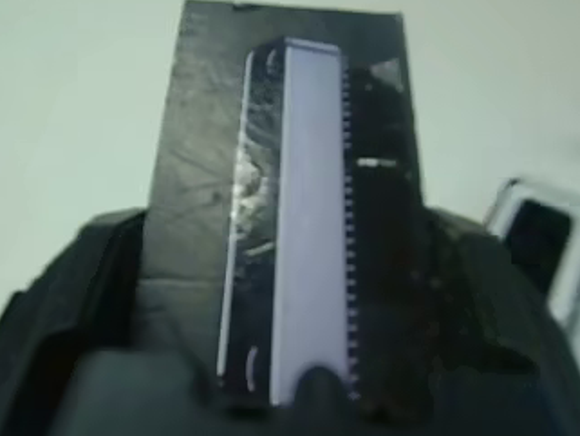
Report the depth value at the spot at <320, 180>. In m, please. 0.098 metres
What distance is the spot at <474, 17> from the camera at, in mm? 500 millimetres
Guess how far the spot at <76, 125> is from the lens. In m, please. 0.338 metres
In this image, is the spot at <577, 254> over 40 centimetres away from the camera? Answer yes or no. no
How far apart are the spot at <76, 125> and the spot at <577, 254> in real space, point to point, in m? 0.291 metres
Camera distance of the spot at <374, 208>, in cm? 9.5 centimetres
